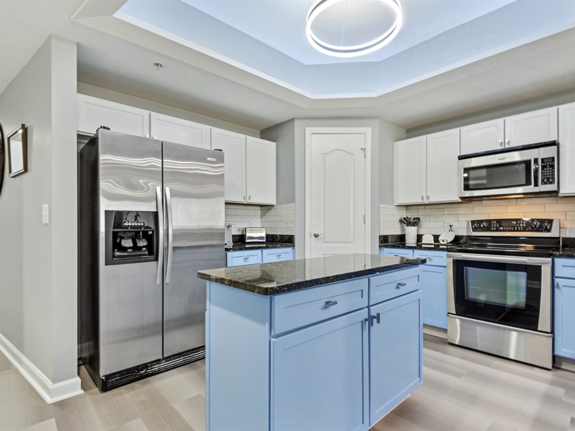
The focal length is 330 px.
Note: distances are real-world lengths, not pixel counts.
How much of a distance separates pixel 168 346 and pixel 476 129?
3.59 meters

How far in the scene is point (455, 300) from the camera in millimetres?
3082

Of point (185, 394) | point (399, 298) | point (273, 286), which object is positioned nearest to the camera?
point (273, 286)

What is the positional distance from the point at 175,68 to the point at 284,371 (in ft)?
8.18

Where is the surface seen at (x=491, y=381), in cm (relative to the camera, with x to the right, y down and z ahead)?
(149, 121, 234)

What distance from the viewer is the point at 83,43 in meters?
2.39

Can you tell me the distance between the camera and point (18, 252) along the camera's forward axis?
9.37 feet

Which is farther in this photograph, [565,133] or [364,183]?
[364,183]

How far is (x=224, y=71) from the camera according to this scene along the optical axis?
283 centimetres

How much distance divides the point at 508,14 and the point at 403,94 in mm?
1009

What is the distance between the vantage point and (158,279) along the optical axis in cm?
259

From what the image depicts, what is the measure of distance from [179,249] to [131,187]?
2.00 feet

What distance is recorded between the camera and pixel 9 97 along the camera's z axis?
10.2 ft

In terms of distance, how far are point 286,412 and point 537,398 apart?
6.11 feet

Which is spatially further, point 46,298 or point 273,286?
point 46,298

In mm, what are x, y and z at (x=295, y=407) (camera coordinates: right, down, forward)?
(32, 782, 1343)

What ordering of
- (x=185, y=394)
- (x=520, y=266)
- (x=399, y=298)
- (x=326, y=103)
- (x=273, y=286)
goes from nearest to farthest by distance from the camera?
(x=273, y=286), (x=399, y=298), (x=185, y=394), (x=520, y=266), (x=326, y=103)

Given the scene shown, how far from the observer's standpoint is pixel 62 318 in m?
2.29

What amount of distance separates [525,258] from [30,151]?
4.02 meters

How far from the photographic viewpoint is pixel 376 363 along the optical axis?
67.8 inches

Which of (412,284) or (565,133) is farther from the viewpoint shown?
(565,133)

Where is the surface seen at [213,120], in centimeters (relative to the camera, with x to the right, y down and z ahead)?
(-89, -114, 400)

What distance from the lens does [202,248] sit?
9.42ft
